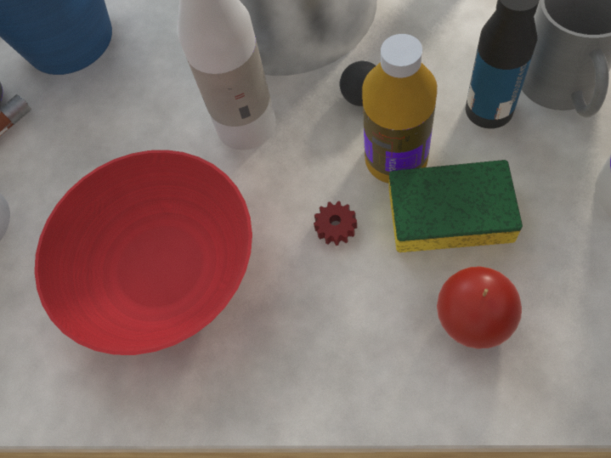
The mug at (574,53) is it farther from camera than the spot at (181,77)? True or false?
False.
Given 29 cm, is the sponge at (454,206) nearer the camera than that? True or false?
False.
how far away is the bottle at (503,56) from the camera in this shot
Around 50.5 cm.
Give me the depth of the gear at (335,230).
Estimated at 55.2 cm.
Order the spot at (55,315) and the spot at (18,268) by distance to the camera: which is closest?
The spot at (55,315) is closer.
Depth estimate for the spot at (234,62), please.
Close to 50.3 cm.
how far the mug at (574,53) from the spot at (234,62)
Looks like 28.2 cm.
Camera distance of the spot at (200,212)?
The camera is 57.5 cm from the spot at (200,212).
